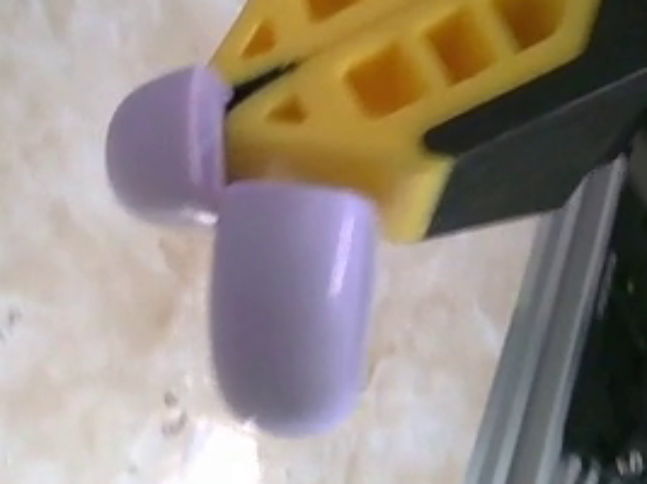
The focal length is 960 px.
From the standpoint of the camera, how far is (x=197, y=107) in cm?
13.1

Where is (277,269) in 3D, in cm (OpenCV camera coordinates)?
(-0.6, 0.3, 11.7)

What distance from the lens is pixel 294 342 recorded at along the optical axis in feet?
0.387

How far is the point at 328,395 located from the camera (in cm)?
12.3

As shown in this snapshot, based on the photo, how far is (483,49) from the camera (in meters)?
0.139

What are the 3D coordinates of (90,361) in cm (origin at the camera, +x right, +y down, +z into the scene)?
(-8.6, 4.4, 35.3)

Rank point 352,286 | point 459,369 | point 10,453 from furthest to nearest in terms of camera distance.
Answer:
point 459,369 → point 10,453 → point 352,286

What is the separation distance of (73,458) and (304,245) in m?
0.251

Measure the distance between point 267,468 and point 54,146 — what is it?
0.152 meters

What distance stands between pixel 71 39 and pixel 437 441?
0.783 feet

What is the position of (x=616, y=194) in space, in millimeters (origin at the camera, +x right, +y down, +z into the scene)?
(172, -28, 566)

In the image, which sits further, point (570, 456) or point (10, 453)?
point (570, 456)

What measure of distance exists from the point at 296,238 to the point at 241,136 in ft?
0.110

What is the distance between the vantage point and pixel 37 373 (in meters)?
0.341

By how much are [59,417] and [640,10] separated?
0.269 m

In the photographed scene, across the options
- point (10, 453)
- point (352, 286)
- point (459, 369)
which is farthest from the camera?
point (459, 369)

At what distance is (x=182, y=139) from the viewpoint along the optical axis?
0.128 metres

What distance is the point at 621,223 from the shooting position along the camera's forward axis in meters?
0.556

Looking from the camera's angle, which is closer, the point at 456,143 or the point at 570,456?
the point at 456,143

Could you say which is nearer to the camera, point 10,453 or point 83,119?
point 10,453

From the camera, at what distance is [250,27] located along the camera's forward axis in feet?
0.487

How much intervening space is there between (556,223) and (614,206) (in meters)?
0.055

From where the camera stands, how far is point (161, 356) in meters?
0.371
